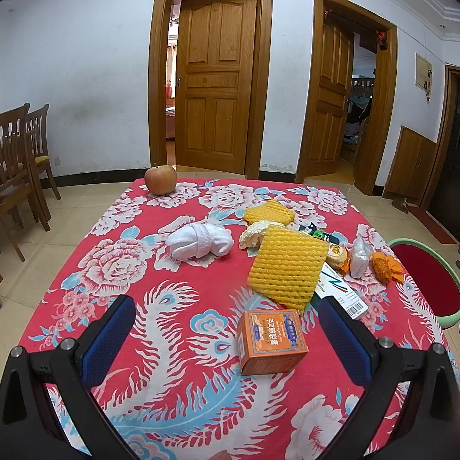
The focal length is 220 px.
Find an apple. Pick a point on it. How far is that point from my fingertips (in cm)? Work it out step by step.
Where the fingertips would meet: pixel (228, 291), depth ≈ 13.1 cm
Apple: pixel (160, 179), depth ≈ 41.7 cm
Forward = object depth − fingertip depth = 41.7 − 13.1 = 28.6 cm
Right of the fingertips ≈ -13.7 cm
Down from the fingertips ≈ -14.5 cm
Total distance = √(forward² + right² + down²) = √(28.6² + (-13.7)² + (-14.5)²) = 34.9 cm
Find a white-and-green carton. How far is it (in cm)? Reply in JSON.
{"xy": [339, 287], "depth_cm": 22.9}
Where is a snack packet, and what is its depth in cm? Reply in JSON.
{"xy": [336, 256], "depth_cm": 27.7}
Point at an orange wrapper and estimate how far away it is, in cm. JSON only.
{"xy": [385, 271], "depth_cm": 25.0}
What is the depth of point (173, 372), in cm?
16.0
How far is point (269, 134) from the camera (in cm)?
170.8
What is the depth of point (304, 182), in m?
2.10
